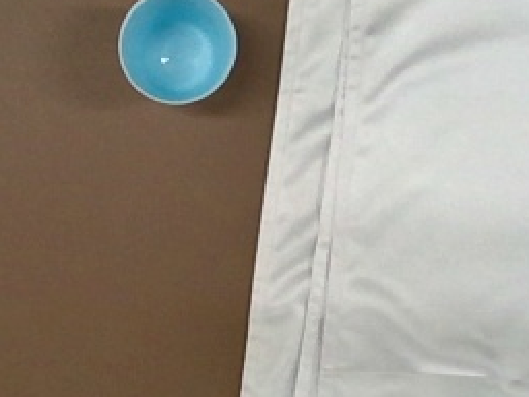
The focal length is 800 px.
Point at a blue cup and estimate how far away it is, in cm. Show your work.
Location: (176, 34)
Opposite edges: (135, 87), (218, 4)
Span in the image = √((218 − 135)² + (87 − 4)²) = 117 px
Actual span ≈ 8.6 cm
Distance = focal length × actual span ÷ span in the image = 800 × 8.6 ÷ 117 = 58.8 cm
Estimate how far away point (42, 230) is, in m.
0.612
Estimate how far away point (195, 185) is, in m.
0.608
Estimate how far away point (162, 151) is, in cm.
60.8
